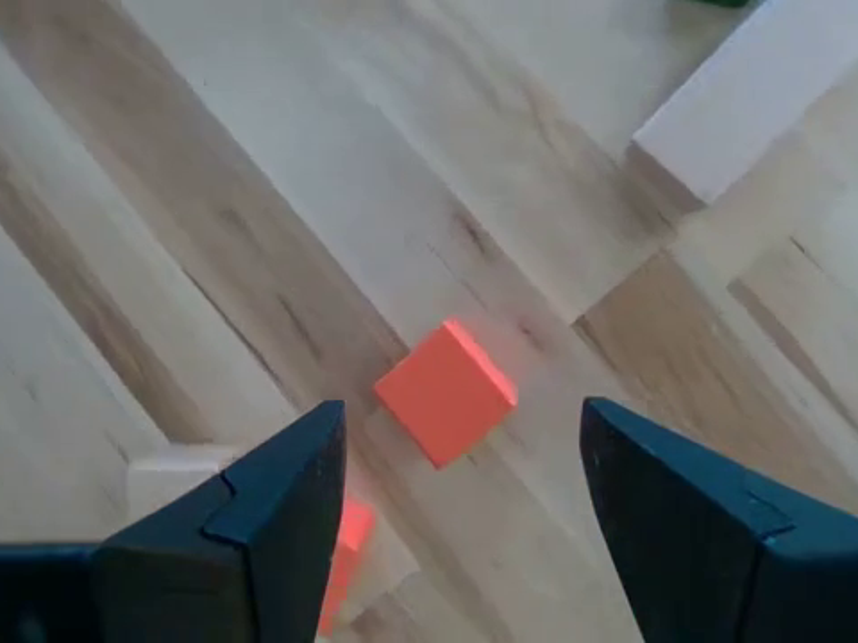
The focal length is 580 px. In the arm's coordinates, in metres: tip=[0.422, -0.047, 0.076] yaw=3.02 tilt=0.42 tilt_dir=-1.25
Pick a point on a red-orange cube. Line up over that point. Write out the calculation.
Red-orange cube: at (445, 392)
Spot straight below the gripper: (489, 392)
Gap right in the image ~ -0.012 m
Gap up in the image ~ 0.000 m
Image right, in the arm's axes = (cos(yaw), sin(yaw)) = (cos(3.02), sin(3.02)) = (-0.993, 0.121)
Image up, in the arm's axes = (-sin(yaw), cos(yaw)) = (-0.121, -0.993)
Move = gap right * image right + gap up * image up = -0.012 * (-0.993, 0.121) + 0.000 * (-0.121, -0.993) = (0.012, -0.001) m
Target = tip + move = (0.422, -0.047) + (0.012, -0.001) = (0.434, -0.048) m
Length of the move = sqrt(0.012**2 + (-0.001)**2) = 0.012 m
Lined up to begin with (within 0.02 m)? 0.012 < 0.02, so yes
